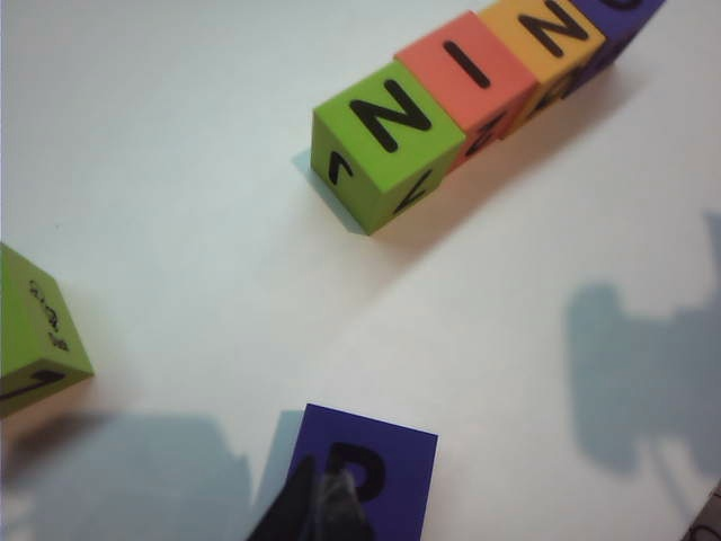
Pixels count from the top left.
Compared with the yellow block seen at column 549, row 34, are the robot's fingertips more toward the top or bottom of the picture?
bottom
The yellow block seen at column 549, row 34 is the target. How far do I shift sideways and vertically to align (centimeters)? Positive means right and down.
[9.8, -5.8]
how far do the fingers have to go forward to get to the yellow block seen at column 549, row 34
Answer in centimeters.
22.2
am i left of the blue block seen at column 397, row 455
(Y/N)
Y
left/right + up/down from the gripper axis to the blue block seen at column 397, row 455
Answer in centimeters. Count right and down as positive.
[1.9, 7.1]
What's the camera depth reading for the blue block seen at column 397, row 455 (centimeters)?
18.9
